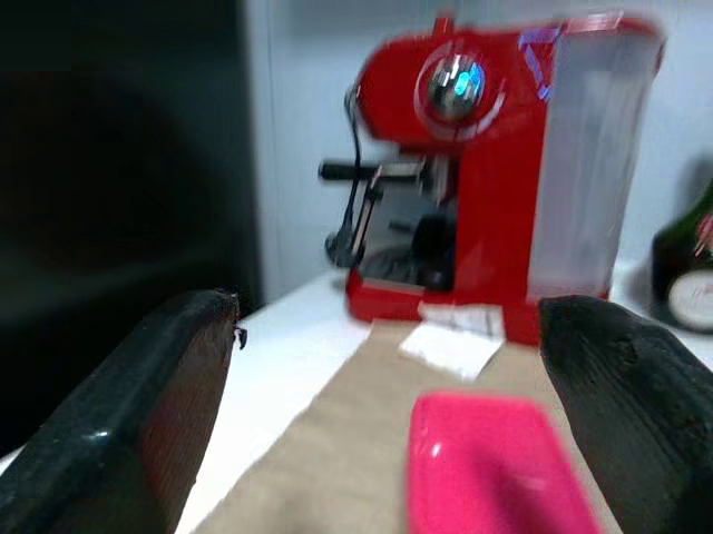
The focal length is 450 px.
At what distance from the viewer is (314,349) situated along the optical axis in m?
0.412

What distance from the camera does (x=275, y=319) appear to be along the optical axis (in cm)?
47.7

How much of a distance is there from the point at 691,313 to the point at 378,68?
37.7cm

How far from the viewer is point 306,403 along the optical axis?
33.0 cm

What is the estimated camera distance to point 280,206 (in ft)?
2.412

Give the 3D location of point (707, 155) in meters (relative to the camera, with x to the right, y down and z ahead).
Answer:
(0.382, -0.117, 0.483)

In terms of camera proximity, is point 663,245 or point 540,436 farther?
point 663,245

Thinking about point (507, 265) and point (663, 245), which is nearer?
point (507, 265)

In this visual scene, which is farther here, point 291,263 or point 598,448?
point 291,263

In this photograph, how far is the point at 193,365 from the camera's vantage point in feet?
0.238

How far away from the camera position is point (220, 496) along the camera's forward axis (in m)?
0.243

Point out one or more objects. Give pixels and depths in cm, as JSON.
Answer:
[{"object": "pink container", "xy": [485, 473], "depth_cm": 17.0}]

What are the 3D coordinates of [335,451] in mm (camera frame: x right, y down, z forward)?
(-12, 116, 278)

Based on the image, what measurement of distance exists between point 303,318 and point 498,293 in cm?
20.2

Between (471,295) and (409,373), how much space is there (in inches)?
3.83

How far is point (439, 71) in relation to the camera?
0.369 m

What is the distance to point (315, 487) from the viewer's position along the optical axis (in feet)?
0.816

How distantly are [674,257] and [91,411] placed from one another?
516 millimetres
